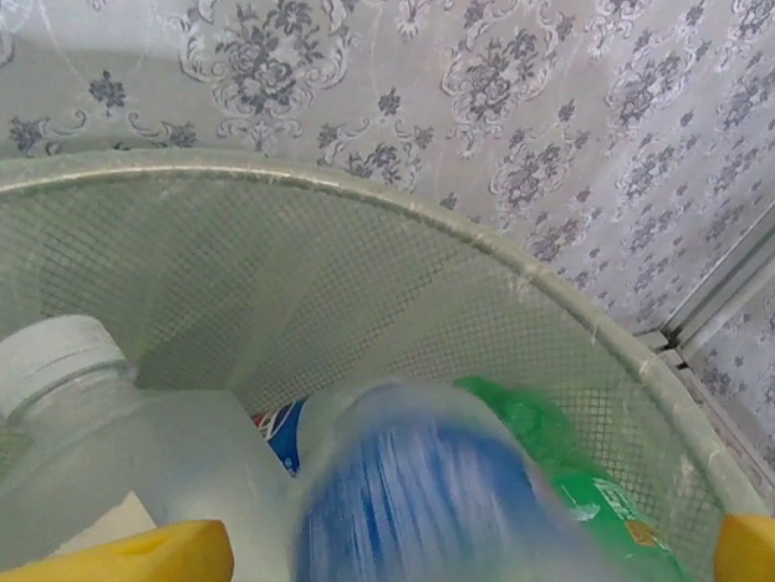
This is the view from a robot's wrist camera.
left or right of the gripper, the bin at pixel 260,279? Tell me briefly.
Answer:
From what I can see, left.
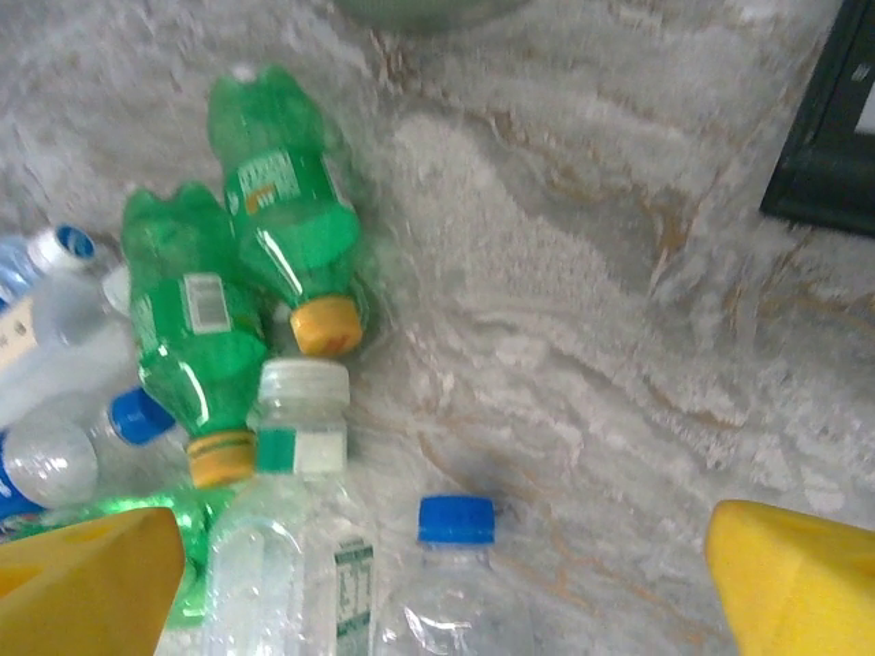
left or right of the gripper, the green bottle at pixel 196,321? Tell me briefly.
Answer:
From what I can see, left.
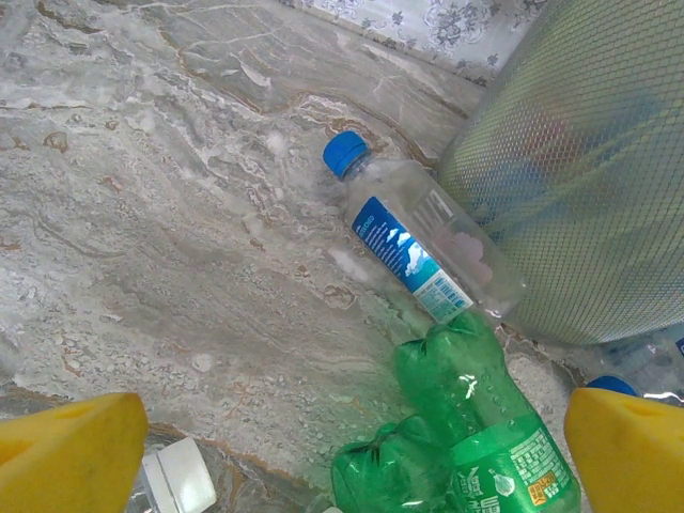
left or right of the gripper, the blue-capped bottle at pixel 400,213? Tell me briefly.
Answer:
From what I can see, right.
